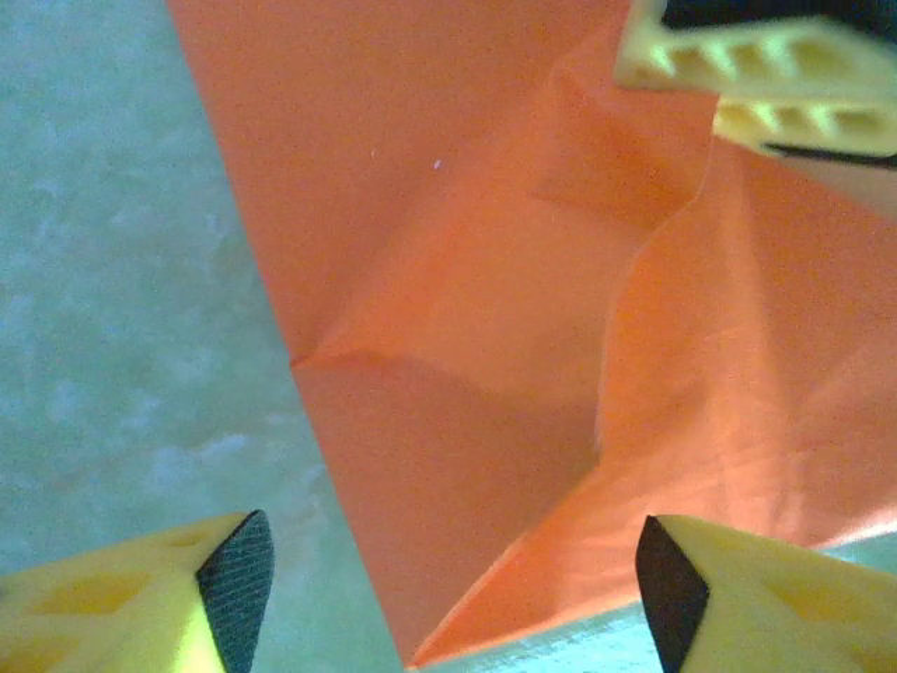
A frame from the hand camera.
In the gripper's forward direction, the gap from the tips to the thin bright orange paper sheet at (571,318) measures 3.5 in.
The thin bright orange paper sheet is positioned to the gripper's right.
